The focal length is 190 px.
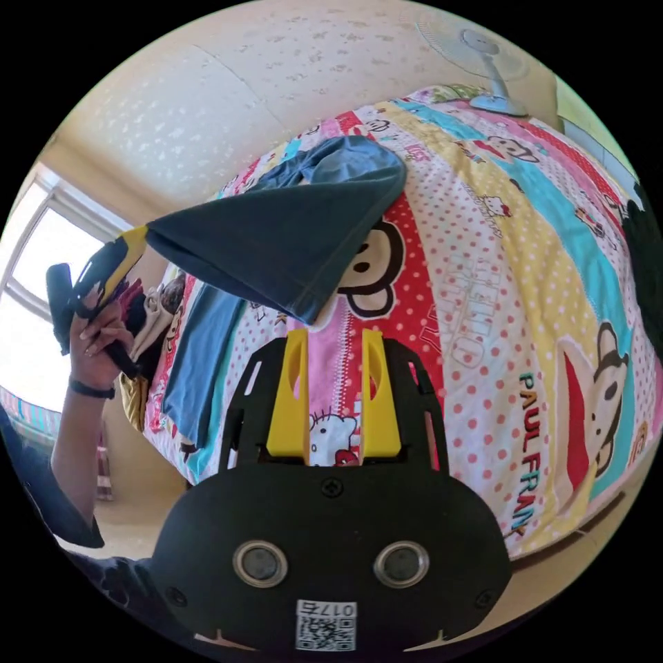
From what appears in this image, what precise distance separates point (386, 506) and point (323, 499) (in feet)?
0.056

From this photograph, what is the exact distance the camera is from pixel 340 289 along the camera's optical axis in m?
0.243

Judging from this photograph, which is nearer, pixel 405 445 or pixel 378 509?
pixel 378 509

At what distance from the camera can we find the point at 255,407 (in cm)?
7.2

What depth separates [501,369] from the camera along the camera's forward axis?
0.405 ft

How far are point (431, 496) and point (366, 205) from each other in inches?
11.58

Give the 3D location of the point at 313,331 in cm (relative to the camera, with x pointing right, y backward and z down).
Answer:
(-2.4, -24.2, -0.9)

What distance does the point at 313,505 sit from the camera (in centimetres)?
4.0

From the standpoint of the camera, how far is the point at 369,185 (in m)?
0.218

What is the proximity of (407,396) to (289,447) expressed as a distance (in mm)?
51

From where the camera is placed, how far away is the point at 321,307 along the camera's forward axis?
0.240m

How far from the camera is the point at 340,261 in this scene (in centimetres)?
23.3

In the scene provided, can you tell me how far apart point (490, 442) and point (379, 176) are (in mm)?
399

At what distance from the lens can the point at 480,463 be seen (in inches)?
4.14

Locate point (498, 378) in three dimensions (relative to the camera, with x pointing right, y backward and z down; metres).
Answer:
(0.138, -0.122, 0.033)

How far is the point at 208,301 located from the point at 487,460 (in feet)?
1.708

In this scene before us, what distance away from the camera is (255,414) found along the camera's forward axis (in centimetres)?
7.0

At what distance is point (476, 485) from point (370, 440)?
13.3 centimetres

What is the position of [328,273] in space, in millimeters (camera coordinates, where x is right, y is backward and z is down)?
(-5, -229, -79)
